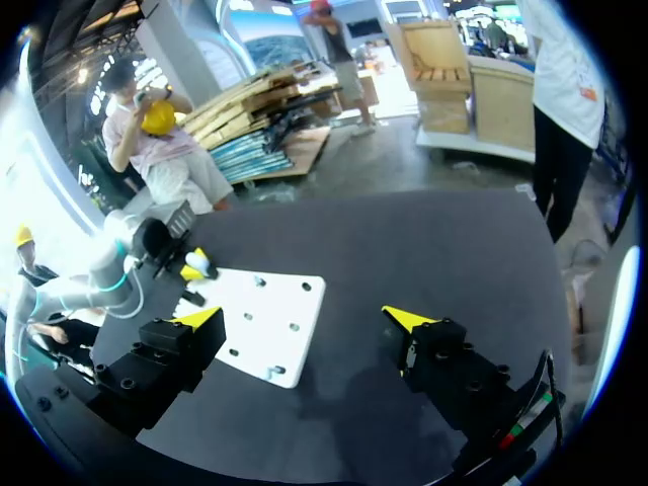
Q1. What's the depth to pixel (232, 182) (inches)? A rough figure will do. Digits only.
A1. 83

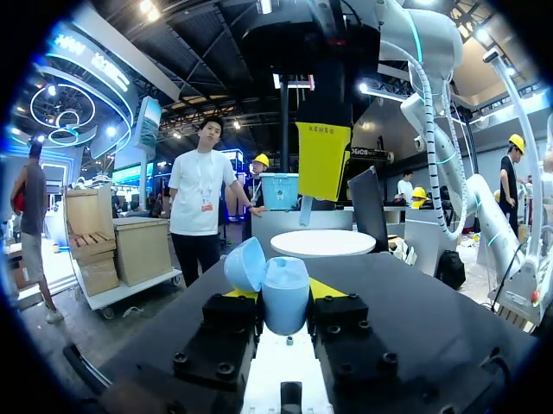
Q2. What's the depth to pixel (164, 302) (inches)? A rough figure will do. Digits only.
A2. 48

